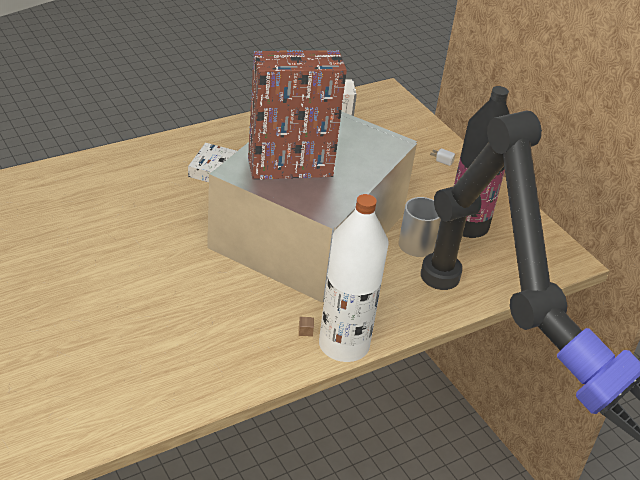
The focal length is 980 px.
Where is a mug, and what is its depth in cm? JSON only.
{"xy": [419, 227], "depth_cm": 181.7}
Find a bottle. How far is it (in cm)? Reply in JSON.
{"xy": [353, 283], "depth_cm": 152.3}
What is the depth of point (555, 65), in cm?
209.9
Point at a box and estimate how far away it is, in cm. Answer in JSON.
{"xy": [295, 113], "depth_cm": 163.9}
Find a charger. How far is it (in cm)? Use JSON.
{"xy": [444, 156], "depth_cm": 208.9}
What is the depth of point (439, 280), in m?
1.78
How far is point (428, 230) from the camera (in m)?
1.82
